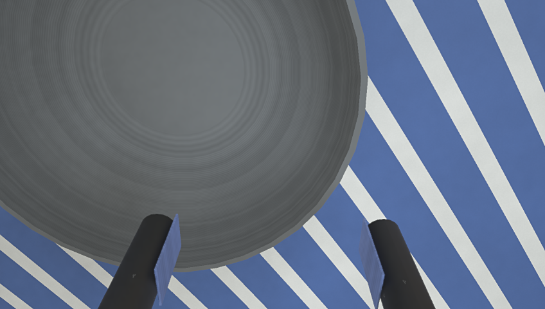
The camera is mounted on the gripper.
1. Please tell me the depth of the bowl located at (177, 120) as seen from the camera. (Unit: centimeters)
around 23.9 cm
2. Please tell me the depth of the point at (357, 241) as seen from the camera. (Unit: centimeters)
around 28.1 cm
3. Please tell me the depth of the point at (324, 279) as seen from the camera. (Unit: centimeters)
around 29.7 cm
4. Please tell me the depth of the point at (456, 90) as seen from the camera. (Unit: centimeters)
around 23.1 cm
